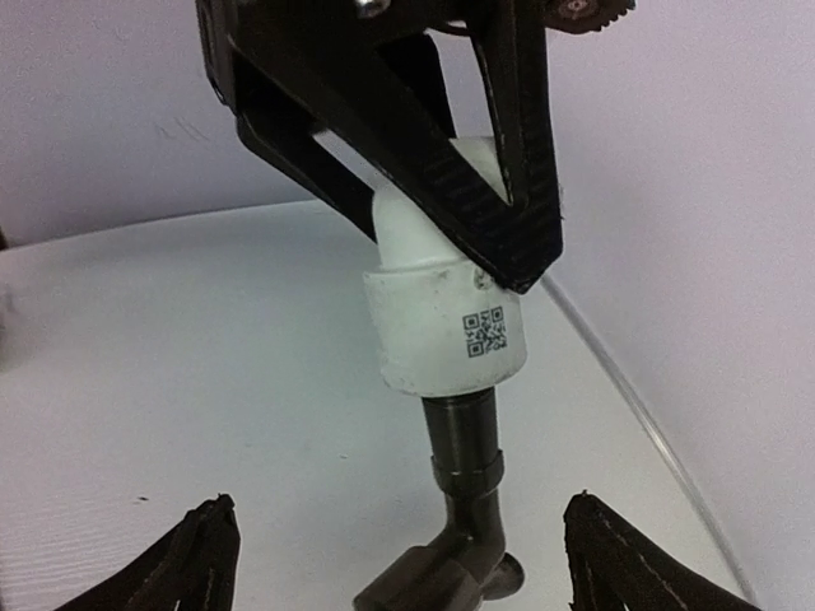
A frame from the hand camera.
### down or up in the image to keep the gripper away from the short white cylinder fitting?
Down

### Is the gripper located right or left of the dark spout in the camera view?
Left

### Avoiding the dark spout: gripper up or down in frame?
Up

